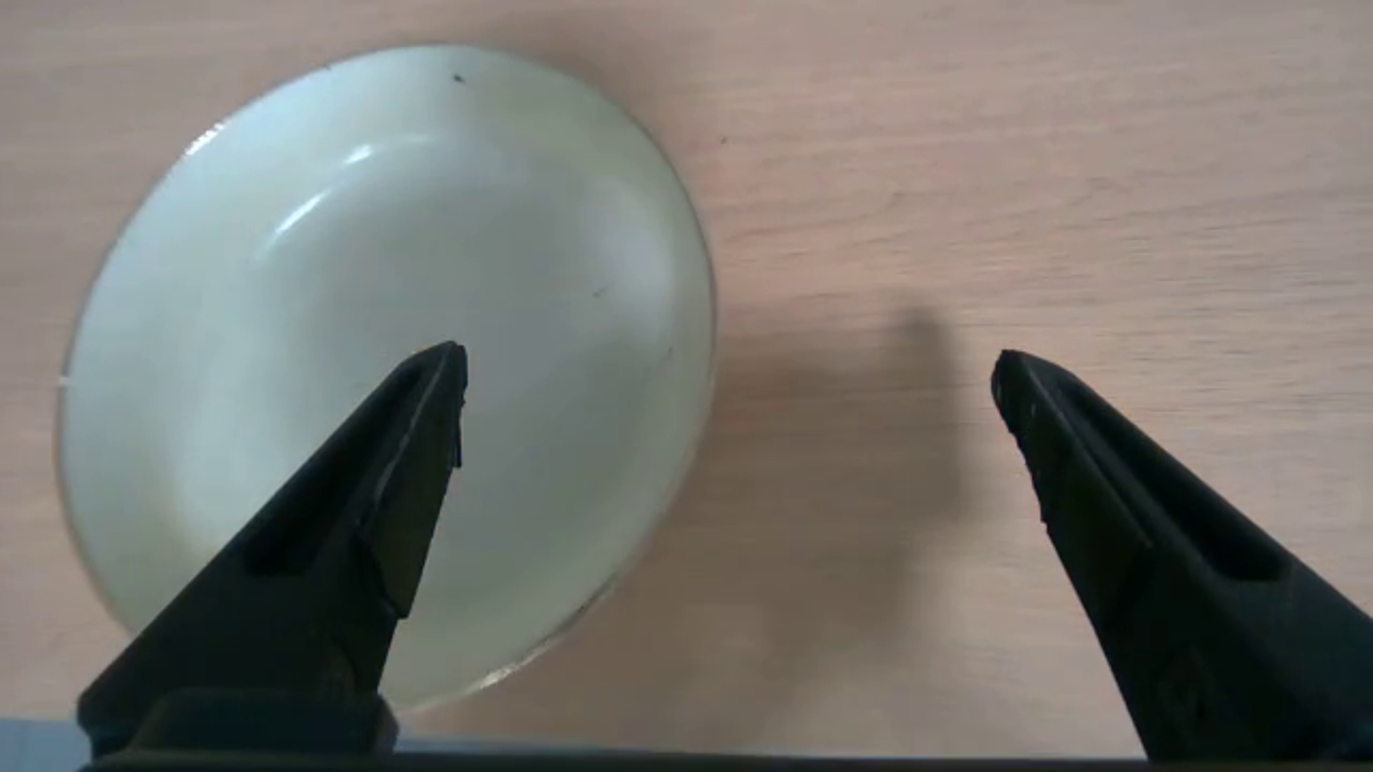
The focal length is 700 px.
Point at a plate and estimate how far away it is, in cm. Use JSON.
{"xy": [432, 200], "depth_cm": 18.0}
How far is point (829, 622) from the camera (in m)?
0.136
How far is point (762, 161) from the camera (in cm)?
17.1
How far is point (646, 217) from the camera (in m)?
0.169
